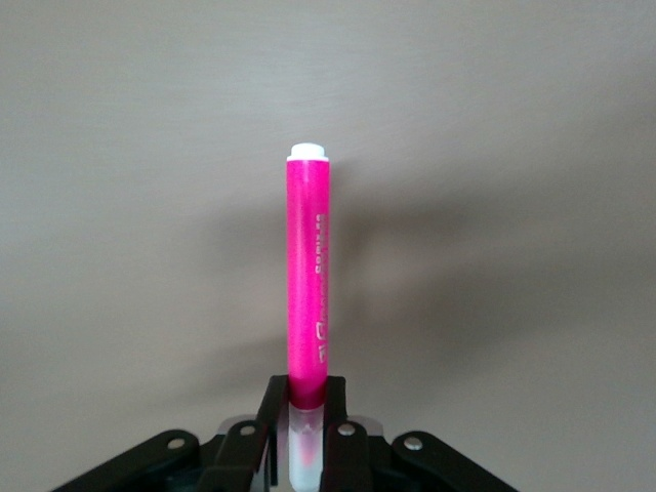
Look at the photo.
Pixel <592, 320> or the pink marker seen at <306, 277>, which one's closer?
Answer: The pink marker seen at <306, 277>
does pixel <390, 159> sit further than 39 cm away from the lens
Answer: No
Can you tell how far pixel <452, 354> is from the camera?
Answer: 21.4 cm
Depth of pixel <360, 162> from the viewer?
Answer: 19.2 cm
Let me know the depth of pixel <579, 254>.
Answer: 19.8 cm
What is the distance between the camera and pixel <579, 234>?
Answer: 19.5 cm
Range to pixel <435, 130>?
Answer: 18.6 cm
